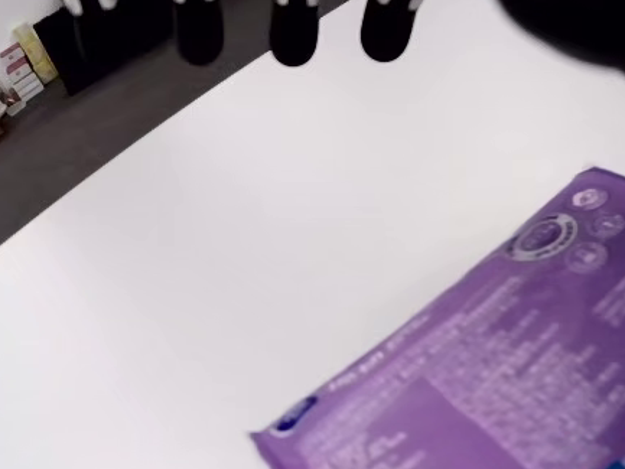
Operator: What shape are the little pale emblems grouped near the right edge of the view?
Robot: Round
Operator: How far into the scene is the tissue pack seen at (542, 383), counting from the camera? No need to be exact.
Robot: approximately 103 millimeters
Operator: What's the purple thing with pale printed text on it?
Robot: A soft plastic packet
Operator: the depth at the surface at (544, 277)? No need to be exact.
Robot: approximately 123 millimeters
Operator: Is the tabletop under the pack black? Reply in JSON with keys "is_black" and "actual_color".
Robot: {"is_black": false, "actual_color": "white"}
